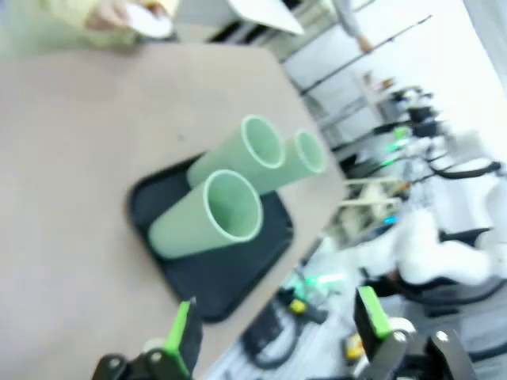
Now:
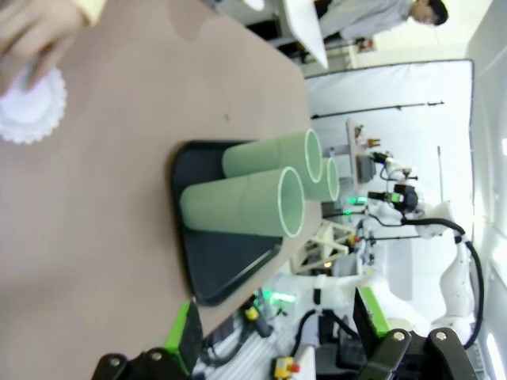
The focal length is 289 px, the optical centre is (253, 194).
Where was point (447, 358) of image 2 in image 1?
on the gripper
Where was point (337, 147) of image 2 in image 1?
[353, 103]
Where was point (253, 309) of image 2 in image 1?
[296, 301]
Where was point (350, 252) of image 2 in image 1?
[404, 201]
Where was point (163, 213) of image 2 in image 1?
[137, 254]
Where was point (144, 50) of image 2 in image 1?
[68, 120]
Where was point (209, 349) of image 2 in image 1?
[259, 354]
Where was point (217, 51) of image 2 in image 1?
[149, 80]
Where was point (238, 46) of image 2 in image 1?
[174, 62]
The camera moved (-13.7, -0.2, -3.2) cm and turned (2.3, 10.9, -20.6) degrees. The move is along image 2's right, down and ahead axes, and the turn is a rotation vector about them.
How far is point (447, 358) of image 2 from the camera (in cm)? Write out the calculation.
Same point in image 1: it moves with the camera, so can't triangulate
Estimated depth: about 6.8 cm
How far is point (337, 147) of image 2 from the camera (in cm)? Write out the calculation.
Same point in image 1: (353, 103)
Lens distortion: too large to triangulate
Estimated depth: about 222.8 cm
